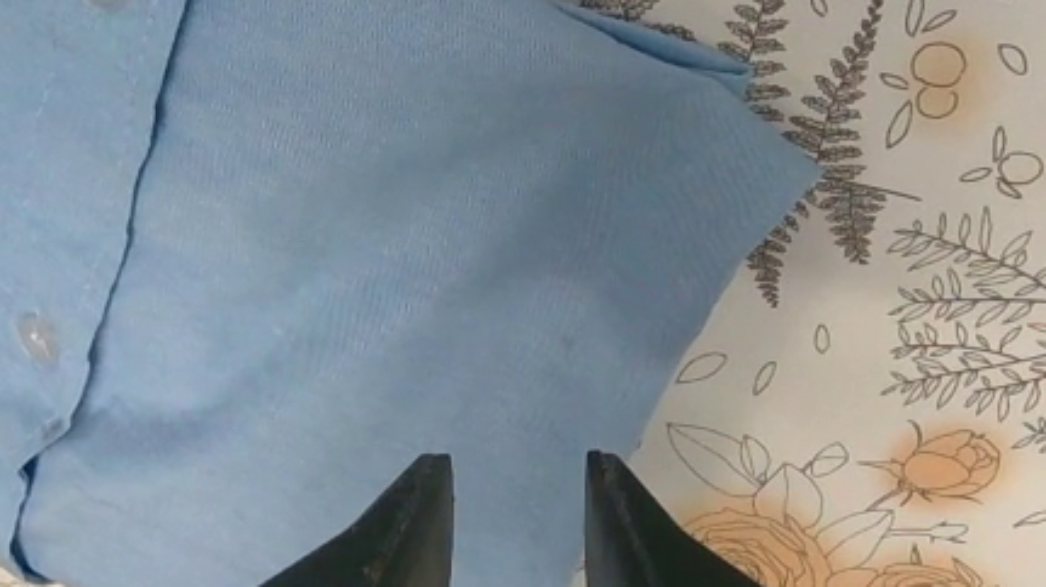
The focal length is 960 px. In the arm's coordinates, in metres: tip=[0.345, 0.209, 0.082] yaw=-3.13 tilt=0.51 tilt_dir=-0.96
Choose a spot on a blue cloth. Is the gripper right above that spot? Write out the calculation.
Blue cloth: at (188, 197)
Going straight down, the gripper lands at: (580, 365)
Offset right in the picture ≈ -0.075 m
Offset up in the picture ≈ 0.030 m
Picture right, in the arm's axes = (cos(yaw), sin(yaw)) = (cos(-3.13), sin(-3.13)) = (-1.000, -0.012)
Picture up, in the arm's axes = (-sin(yaw), cos(yaw)) = (0.012, -1.000)
Move = offset right × picture right + offset up × picture up = -0.075 × (-1.000, -0.012) + 0.030 × (0.012, -1.000) = (0.075, -0.029) m
Goal = tip + move = (0.345, 0.209) + (0.075, -0.029) = (0.420, 0.180) m
Distance to move = √(0.075² + (-0.029)²) = 0.080 m
Lined up (within 0.02 m)? 0.080 ≥ 0.02, so no
